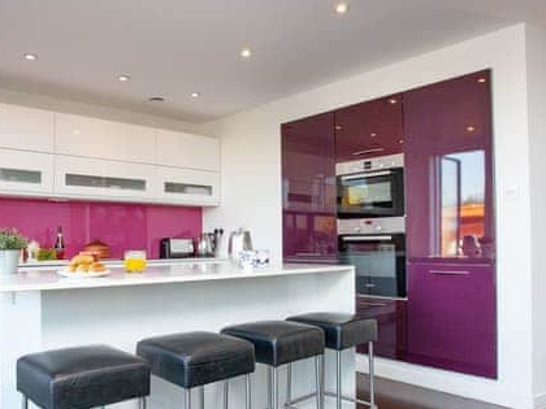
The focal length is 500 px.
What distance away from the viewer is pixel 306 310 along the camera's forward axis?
290cm

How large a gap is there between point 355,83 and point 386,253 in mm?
1393

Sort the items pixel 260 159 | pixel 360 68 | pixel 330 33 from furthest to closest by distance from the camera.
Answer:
pixel 260 159
pixel 360 68
pixel 330 33

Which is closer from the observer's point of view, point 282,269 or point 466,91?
point 282,269

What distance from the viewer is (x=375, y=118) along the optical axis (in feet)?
13.1

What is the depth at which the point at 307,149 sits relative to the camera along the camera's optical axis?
4.48 metres

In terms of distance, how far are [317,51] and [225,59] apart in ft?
2.16

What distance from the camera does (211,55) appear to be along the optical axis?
11.8 feet

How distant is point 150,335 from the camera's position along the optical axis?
2.21m

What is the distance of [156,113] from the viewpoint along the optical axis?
513cm

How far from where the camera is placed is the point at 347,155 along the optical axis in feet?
13.7

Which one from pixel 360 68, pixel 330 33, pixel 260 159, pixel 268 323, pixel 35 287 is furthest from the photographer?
pixel 260 159

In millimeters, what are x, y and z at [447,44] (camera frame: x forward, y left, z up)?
(3576, -1172, 1073)

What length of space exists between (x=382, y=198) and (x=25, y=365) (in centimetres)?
290

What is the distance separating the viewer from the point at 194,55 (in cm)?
359

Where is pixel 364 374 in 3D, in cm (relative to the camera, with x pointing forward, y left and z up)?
(382, -70, -131)

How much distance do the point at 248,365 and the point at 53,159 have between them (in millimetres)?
2984

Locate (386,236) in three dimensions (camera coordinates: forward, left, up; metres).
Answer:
(3.87, -0.86, -0.25)

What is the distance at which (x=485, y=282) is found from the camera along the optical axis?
10.9ft

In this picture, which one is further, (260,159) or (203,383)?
(260,159)

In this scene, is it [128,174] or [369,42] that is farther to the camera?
[128,174]

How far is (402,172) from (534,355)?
1481 millimetres

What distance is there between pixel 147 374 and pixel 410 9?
8.19 feet
